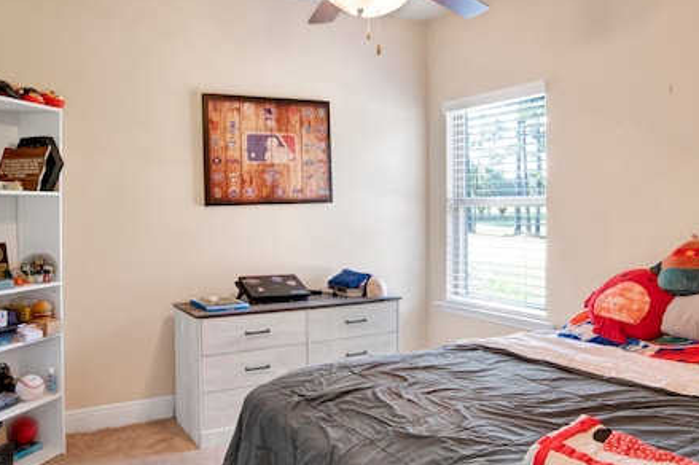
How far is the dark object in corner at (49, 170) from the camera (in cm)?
293.9
